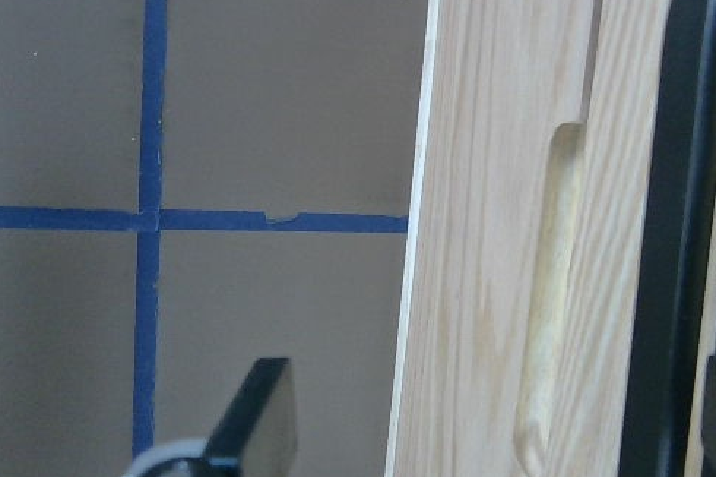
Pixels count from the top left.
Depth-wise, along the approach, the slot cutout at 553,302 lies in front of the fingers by 3 inches.
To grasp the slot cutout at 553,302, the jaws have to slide right.
